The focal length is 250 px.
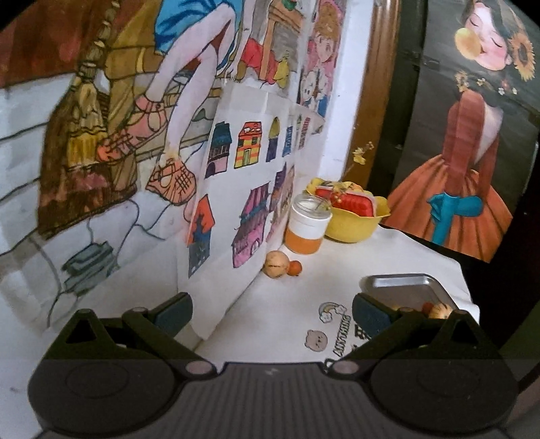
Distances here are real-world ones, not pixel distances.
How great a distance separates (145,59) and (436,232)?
3.525 ft

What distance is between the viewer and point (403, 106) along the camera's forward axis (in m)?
0.716

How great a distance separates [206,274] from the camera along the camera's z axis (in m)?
0.268

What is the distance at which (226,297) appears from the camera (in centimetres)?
31.3

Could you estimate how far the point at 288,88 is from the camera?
11.61 inches

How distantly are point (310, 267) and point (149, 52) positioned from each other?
0.453 meters

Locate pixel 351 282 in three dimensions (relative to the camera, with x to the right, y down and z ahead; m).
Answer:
(0.158, 0.095, 0.475)

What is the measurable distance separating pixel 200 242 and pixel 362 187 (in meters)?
0.594

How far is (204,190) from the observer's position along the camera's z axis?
213mm

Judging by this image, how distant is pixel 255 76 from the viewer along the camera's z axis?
0.217 m

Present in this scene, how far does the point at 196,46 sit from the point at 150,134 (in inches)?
2.80

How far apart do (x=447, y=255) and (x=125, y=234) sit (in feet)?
3.733

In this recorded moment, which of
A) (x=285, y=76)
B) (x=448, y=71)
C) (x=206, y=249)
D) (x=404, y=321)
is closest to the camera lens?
(x=404, y=321)

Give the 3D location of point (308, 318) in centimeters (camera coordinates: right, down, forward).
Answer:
(5.7, 13.2, 37.8)

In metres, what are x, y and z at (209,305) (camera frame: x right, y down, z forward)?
(-0.073, 0.081, 0.274)

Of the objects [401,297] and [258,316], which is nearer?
[258,316]

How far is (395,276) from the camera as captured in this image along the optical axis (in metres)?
0.483

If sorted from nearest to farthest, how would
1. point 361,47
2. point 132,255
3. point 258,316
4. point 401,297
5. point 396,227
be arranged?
point 132,255, point 258,316, point 401,297, point 361,47, point 396,227

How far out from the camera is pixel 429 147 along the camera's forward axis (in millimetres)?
744

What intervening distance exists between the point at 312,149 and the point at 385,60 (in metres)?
0.355

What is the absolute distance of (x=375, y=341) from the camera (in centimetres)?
7.7

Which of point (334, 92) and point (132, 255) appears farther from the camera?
point (334, 92)

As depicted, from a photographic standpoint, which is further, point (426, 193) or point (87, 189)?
point (426, 193)
